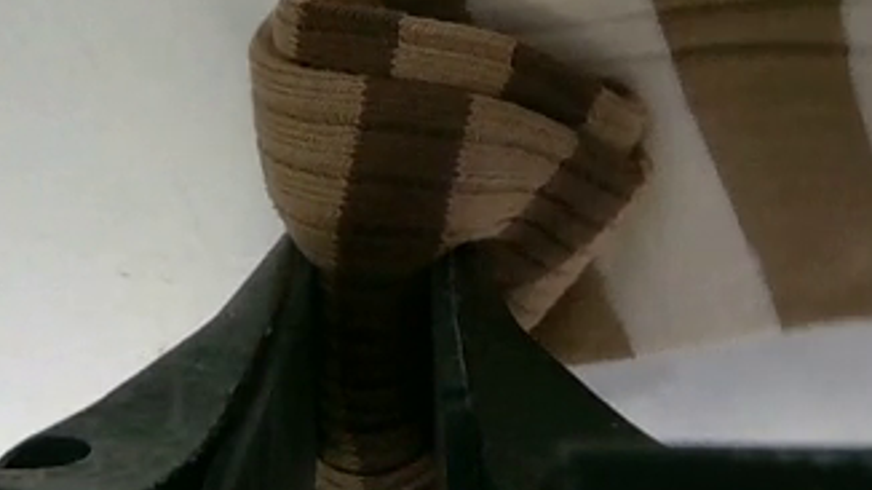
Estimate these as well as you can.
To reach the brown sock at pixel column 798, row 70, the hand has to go right.
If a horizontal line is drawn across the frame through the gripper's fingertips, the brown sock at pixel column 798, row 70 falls above it.
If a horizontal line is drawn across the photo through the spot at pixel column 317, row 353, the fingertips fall above it.
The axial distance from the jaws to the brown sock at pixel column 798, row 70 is 1 cm.
